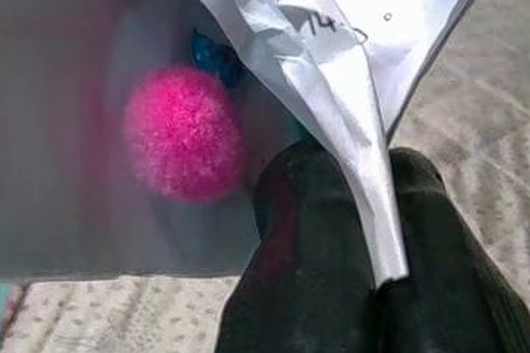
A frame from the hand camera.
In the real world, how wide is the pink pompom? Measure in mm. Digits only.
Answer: 20
